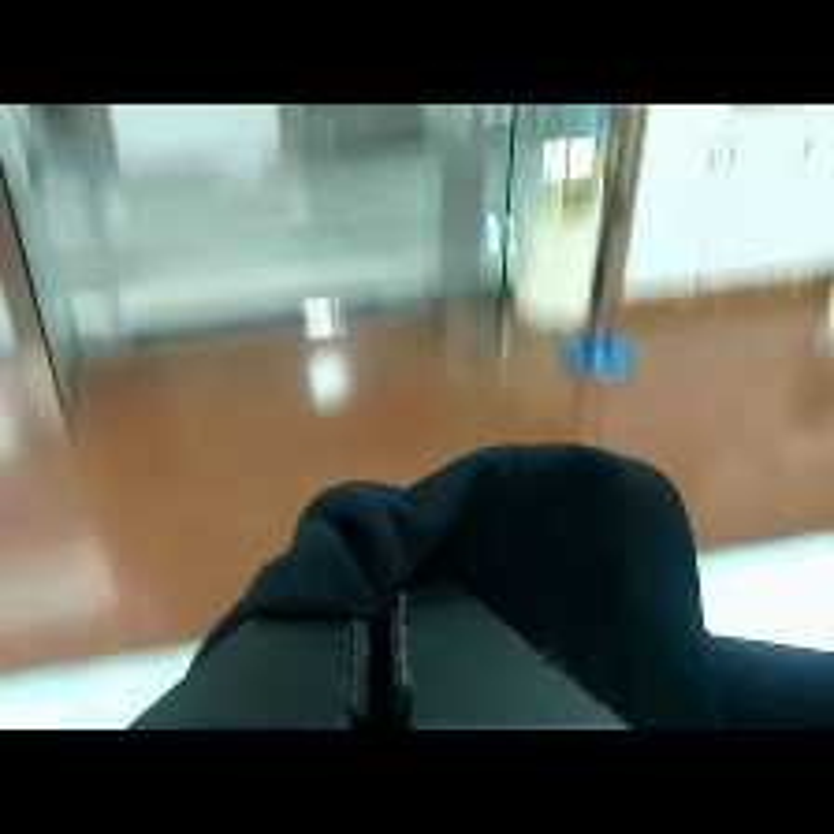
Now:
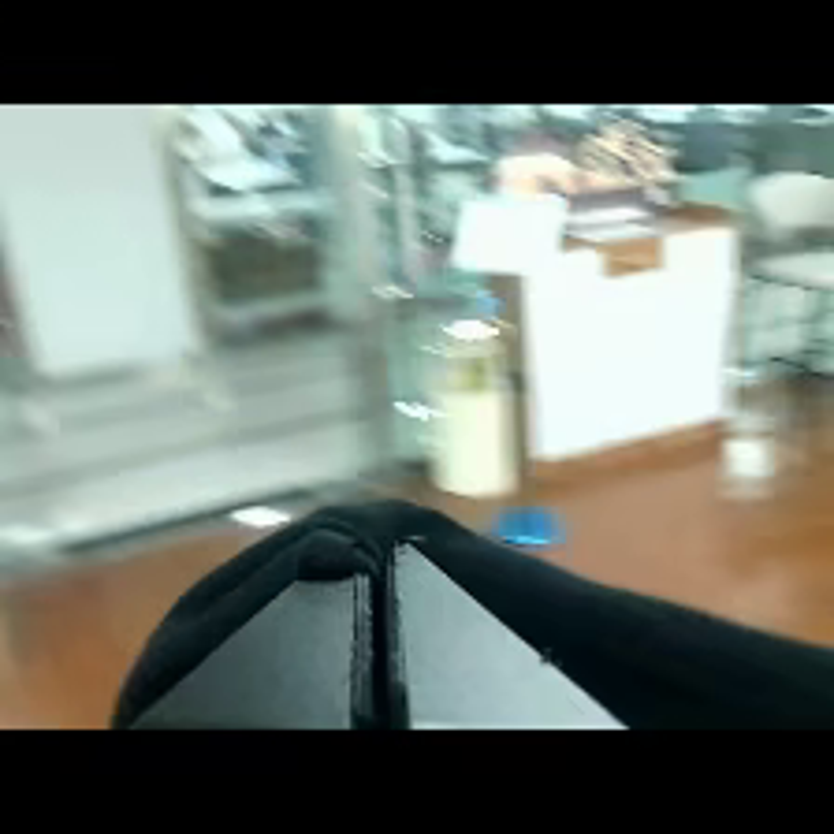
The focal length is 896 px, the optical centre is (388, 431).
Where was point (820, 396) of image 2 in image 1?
out of view
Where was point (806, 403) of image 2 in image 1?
out of view
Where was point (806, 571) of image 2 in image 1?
out of view
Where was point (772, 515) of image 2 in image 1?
out of view
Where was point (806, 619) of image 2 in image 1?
out of view
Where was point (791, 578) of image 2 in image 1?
out of view
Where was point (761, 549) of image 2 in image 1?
out of view
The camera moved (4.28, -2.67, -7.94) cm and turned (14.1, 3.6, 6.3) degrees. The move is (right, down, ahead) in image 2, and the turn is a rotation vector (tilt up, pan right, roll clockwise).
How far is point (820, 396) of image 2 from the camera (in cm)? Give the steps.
In image 1: out of view, so can't triangulate
Depth ≈ 196.7 cm
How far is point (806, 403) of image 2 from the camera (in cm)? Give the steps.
In image 1: out of view, so can't triangulate
Depth ≈ 193.5 cm
